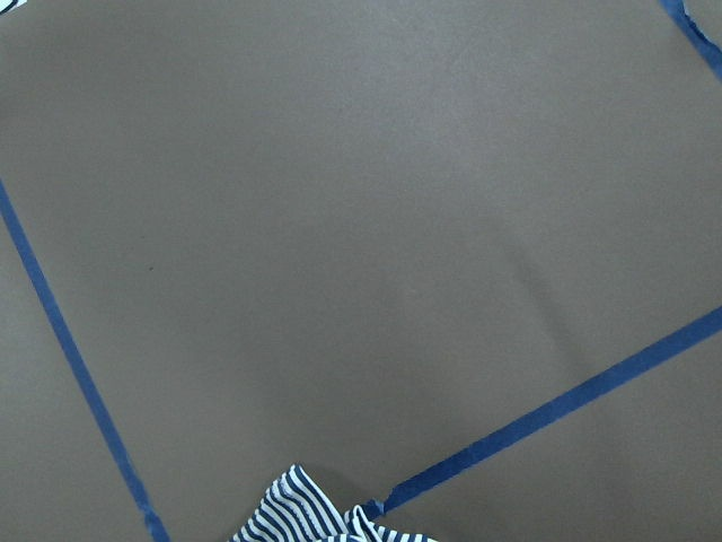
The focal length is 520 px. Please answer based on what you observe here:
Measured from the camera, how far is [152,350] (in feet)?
1.05

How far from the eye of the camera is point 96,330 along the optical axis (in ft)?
1.08

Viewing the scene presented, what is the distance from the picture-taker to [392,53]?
30.4 centimetres

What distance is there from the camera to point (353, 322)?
0.962ft

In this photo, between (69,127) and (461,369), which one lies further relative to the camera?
(69,127)

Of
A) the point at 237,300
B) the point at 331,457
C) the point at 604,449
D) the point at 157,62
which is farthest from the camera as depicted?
the point at 157,62

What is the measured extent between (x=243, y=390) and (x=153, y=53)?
0.732 feet

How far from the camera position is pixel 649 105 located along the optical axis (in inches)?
10.64

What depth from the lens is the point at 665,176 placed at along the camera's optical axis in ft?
0.87

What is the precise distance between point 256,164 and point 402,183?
0.09m

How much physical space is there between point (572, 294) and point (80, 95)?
333mm

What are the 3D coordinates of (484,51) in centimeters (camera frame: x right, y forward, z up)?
(6.8, 29.2, 12.2)

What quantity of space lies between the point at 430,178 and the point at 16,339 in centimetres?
28.6

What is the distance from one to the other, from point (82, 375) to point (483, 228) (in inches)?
10.30

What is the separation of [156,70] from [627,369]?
0.33 meters

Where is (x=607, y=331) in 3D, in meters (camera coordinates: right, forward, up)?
(0.124, 0.265, -0.032)

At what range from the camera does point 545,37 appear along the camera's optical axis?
0.28 metres

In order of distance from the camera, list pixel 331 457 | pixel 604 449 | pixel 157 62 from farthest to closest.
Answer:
pixel 157 62
pixel 331 457
pixel 604 449

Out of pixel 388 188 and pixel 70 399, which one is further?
pixel 70 399

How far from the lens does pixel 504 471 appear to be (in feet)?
0.88

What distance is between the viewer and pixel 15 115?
0.36 meters

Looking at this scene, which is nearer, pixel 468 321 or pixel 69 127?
pixel 468 321

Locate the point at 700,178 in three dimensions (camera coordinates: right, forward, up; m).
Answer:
(0.170, 0.262, 0.045)
